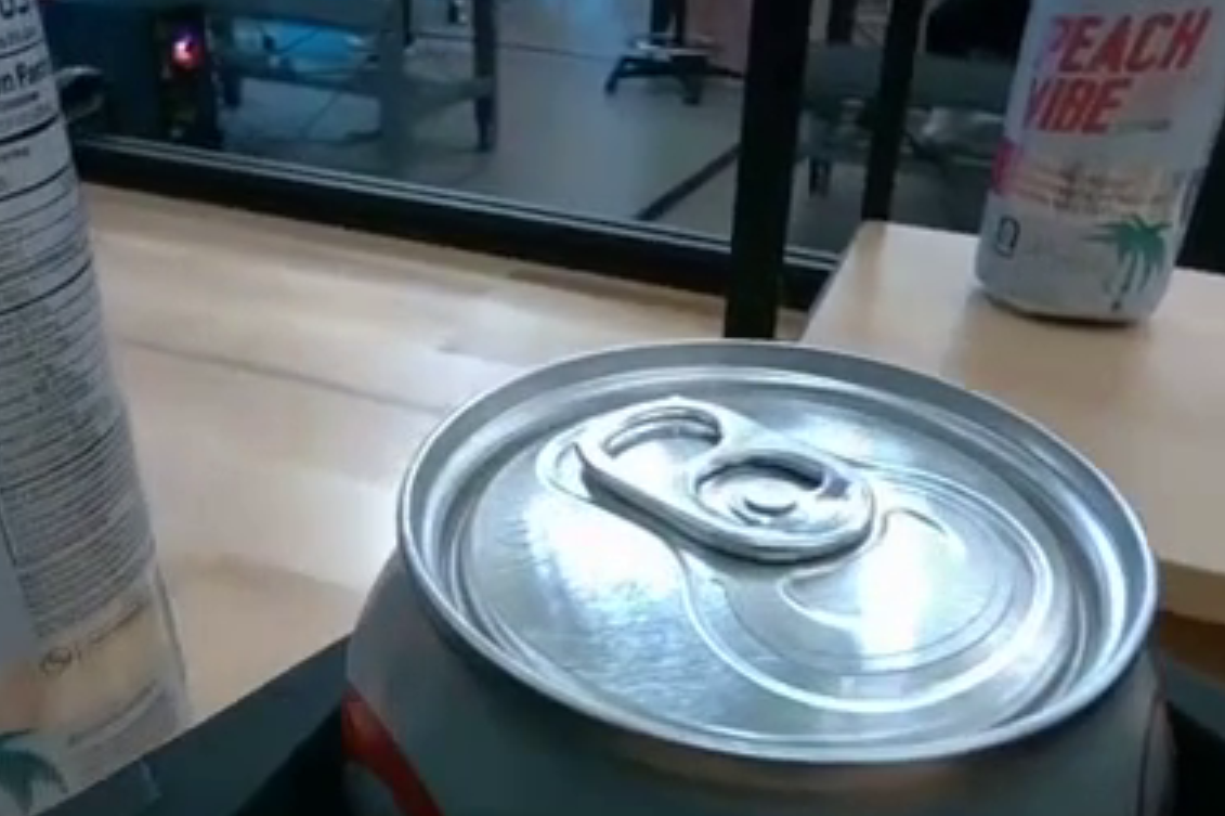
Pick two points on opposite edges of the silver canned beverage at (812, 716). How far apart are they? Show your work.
Actual size ≈ 5.9 cm
Edge pixels: (346, 716), (1161, 716)
Size in the image = 1161 − 346 = 815 px
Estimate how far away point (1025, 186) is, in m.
0.306
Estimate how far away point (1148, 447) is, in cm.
25.8
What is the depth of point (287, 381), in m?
0.357
